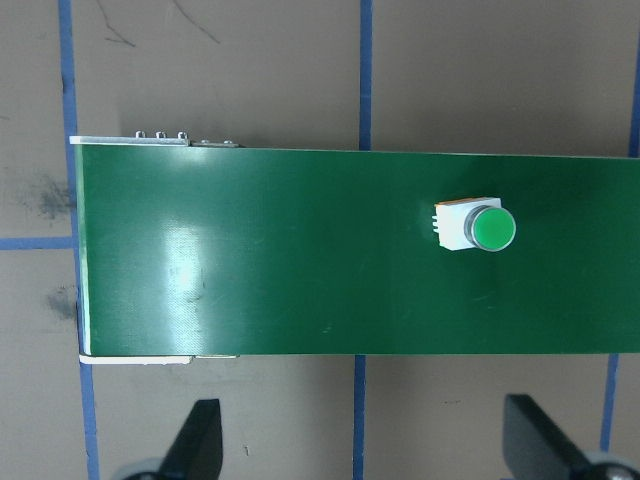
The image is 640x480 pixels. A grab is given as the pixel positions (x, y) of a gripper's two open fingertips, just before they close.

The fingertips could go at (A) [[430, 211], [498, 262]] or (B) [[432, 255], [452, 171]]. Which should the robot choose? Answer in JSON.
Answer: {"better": "A", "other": "slips"}

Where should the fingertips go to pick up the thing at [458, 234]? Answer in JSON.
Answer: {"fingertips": [[461, 262], [483, 179]]}

